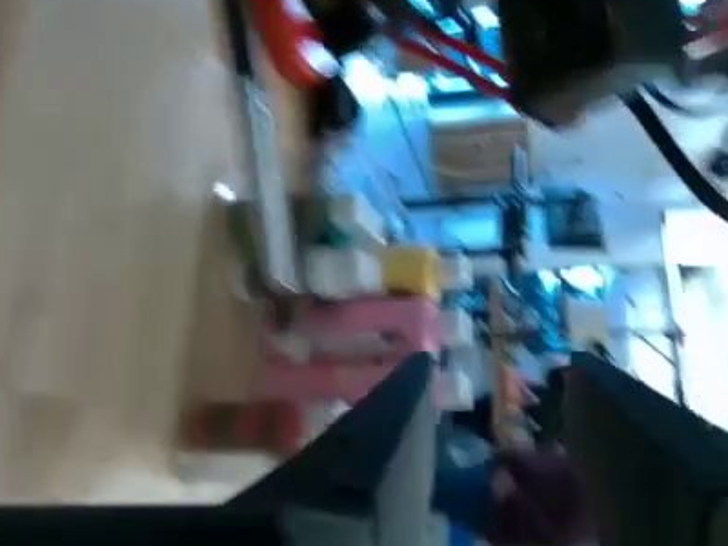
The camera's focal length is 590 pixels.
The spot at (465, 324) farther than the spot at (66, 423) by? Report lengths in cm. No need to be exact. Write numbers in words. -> sixteen centimetres
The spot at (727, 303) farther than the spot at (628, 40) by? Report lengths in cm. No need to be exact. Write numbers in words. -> three hundred fifty centimetres
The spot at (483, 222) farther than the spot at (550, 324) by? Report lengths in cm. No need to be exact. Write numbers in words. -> sixty-four centimetres
